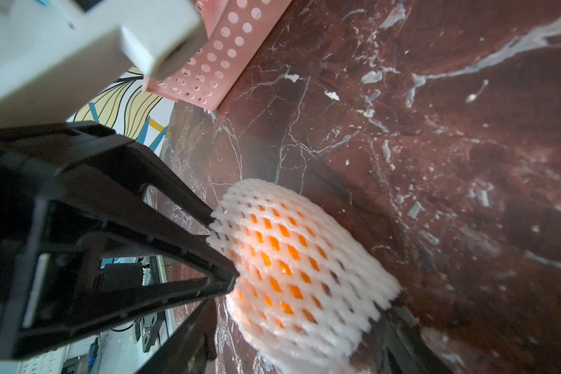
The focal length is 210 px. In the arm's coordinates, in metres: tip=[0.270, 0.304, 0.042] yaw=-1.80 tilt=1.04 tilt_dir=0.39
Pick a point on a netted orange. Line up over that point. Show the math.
Netted orange: pixel (288, 265)
Spot straight below the gripper: (292, 310)
Offset right in the picture ≈ 0.002 m
Offset up in the picture ≈ 0.018 m
Picture right, in the arm's axes = (cos(yaw), sin(yaw)) = (cos(-1.80), sin(-1.80)) = (-0.227, -0.974)
Picture up, in the arm's axes = (-sin(yaw), cos(yaw)) = (0.974, -0.227)
Move = offset right × picture right + offset up × picture up = 0.002 × (-0.227, -0.974) + 0.018 × (0.974, -0.227) = (0.017, -0.006) m
Goal = tip + move = (0.270, 0.304) + (0.017, -0.006) = (0.287, 0.298) m
Length of the move = √(0.017² + (-0.006)²) = 0.018 m
Lined up already (within 0.02 m)? 0.018 < 0.02, so yes
